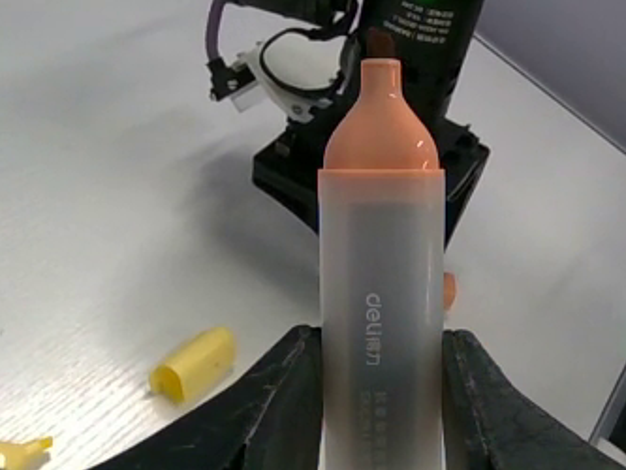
Pick the farther one: pixel x=378, y=183 or pixel x=209, y=179.
Answer: It's pixel x=209, y=179.
Looking at this photo, what's the depth of pixel x=104, y=388? A rough figure will do.
Answer: Roughly 36 centimetres.
Tell me how far into the scene pixel x=406, y=408 sits, measured from the camera. A rough figure will do.
Answer: Maybe 14 centimetres.
Which one is more distant from the lens: pixel x=158, y=245 or pixel x=29, y=388?
Answer: Pixel x=158, y=245, I'd say.
Tell me the distance from the viewpoint to pixel x=119, y=339. A rough figure will do.
Answer: About 38 centimetres.
How far from pixel x=29, y=388 is pixel x=378, y=183? A rough figure will do.
Answer: Roughly 27 centimetres in a straight line.
